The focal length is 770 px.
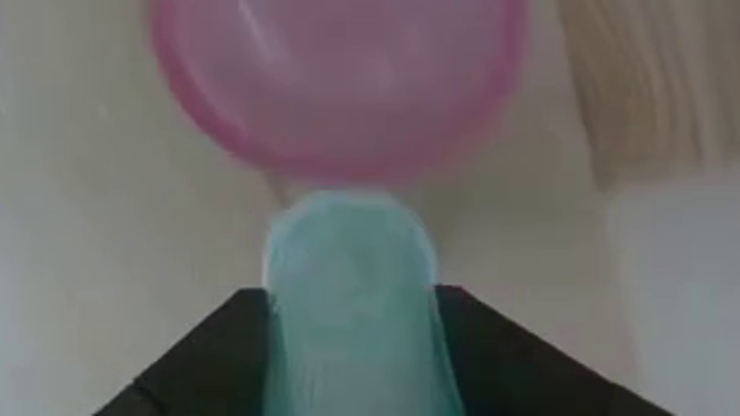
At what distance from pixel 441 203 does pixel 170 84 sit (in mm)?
44

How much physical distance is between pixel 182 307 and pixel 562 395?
0.241 ft

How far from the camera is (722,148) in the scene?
113 mm

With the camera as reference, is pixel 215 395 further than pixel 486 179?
No

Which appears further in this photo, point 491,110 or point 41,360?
point 41,360

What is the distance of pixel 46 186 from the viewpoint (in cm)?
12.0

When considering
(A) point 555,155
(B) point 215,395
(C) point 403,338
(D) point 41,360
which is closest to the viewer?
(B) point 215,395

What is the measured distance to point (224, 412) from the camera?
0.07m

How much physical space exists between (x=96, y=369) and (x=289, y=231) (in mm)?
50

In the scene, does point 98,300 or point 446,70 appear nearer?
point 446,70

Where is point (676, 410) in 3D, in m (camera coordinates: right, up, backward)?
(0.050, -0.033, -0.135)

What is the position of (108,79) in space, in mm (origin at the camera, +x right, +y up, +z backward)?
(-39, 19, -111)

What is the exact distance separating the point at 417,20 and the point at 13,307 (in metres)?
0.09

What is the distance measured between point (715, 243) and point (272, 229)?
66mm

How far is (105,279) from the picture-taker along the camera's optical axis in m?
0.13

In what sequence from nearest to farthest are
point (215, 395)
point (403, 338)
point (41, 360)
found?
point (215, 395) < point (403, 338) < point (41, 360)

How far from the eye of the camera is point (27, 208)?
4.80 inches

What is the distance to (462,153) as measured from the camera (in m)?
0.12

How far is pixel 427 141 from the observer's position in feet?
0.37

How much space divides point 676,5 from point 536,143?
0.03 metres

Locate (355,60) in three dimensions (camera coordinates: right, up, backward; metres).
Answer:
(-0.002, 0.021, -0.108)

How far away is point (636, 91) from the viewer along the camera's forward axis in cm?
11.0

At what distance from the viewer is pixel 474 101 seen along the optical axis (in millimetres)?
111
